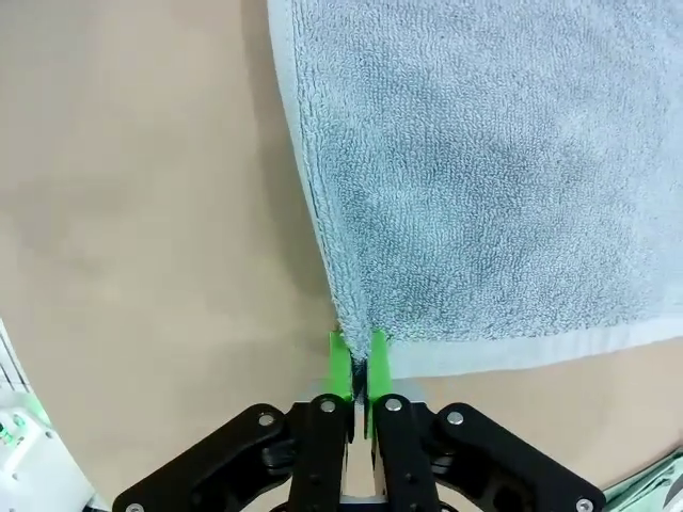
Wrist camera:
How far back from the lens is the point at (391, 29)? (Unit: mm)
114mm from the camera.
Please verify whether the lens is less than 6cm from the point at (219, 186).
no
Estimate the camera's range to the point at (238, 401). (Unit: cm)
Approximately 17.4cm.
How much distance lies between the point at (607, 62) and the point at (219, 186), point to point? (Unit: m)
About 0.166m.
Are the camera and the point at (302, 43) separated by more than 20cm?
no
